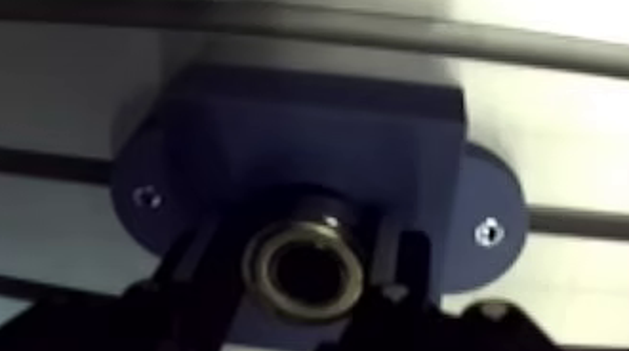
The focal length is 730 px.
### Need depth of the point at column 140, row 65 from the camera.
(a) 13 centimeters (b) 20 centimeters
b

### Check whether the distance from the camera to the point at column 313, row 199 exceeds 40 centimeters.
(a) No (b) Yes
a

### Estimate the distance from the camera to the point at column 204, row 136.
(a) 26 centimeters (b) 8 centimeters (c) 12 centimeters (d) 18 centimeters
d

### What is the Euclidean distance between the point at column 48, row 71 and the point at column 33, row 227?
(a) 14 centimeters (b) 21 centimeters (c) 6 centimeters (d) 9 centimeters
c

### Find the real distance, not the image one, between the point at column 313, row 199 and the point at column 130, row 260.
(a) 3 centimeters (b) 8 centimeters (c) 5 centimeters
b

